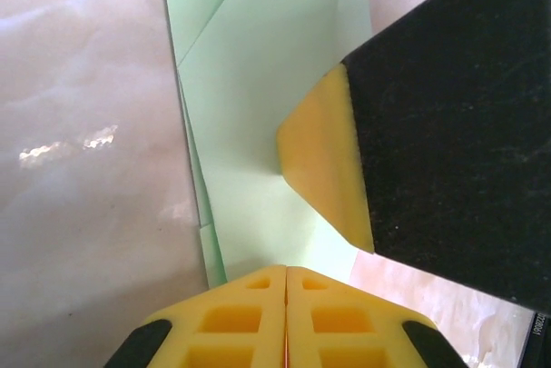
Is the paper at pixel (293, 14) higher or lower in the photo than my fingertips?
higher

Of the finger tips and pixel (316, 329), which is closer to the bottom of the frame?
pixel (316, 329)

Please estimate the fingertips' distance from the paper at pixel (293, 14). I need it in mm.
84

